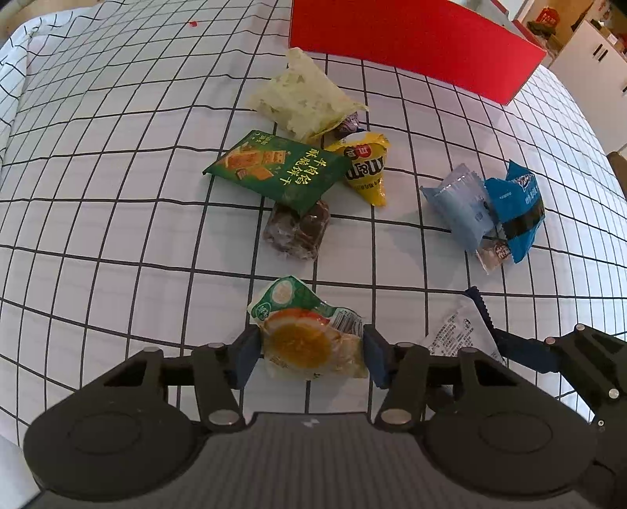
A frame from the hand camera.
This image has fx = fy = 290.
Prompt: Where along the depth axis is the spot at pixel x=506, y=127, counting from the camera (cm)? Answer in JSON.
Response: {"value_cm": 26.4}

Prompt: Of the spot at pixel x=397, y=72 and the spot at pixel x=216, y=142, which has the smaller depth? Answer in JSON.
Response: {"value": "spot at pixel x=216, y=142"}

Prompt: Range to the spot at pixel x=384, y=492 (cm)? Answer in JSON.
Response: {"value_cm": 3.8}

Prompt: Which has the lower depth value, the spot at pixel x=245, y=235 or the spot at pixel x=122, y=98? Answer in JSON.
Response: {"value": "spot at pixel x=245, y=235"}

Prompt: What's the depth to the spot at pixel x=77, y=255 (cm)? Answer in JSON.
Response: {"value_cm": 16.6}

